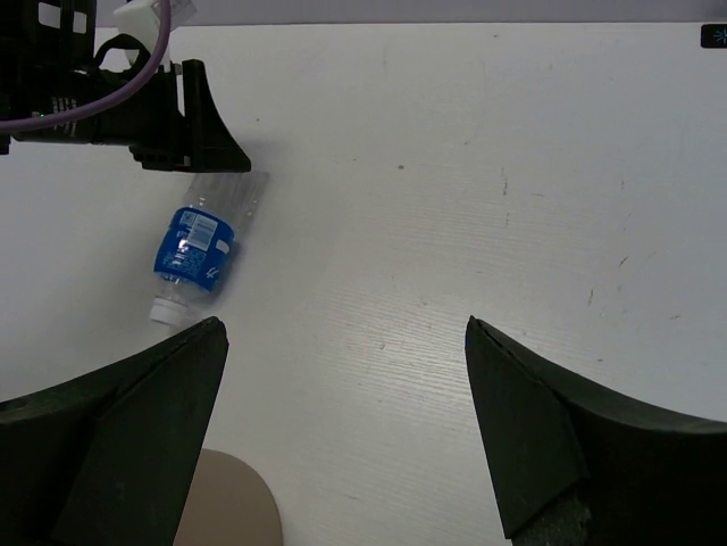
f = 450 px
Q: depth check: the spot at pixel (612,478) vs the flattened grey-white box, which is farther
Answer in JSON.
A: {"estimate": null}
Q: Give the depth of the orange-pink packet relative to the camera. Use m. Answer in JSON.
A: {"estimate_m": null}
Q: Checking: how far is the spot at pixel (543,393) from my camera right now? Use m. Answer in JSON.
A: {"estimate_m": 0.086}
